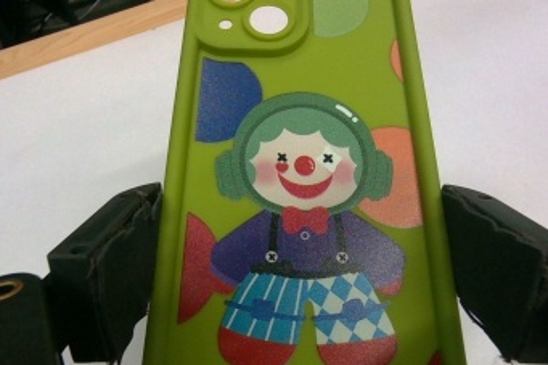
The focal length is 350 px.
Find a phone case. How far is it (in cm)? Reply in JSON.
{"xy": [306, 295], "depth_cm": 8.0}
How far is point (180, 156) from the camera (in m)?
0.089
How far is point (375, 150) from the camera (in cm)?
9.1
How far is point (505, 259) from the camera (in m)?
0.066
